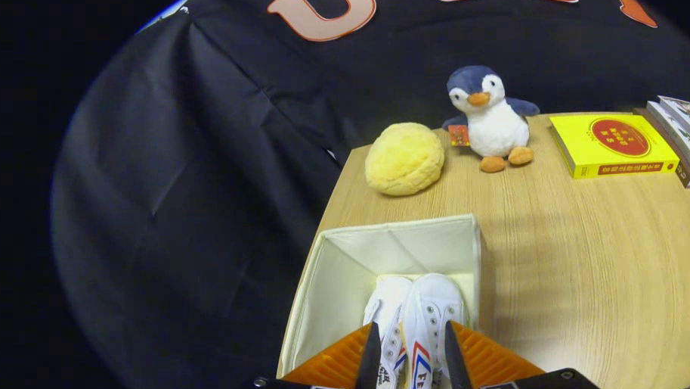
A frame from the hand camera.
**Question:** Quick check: how far is the spot at x=293, y=345 from the round yellow plush cushion at x=405, y=159?
**Answer:** 36.6 centimeters.

**Question:** Determine whether the cream fabric storage box at x=400, y=228 is positioned at a distance of less than 40 centimeters from the camera.
**Answer:** Yes.

**Question:** Between the penguin toy at x=492, y=121 and the wooden table at x=596, y=269, which is nearer the lens?
**Answer:** The wooden table.

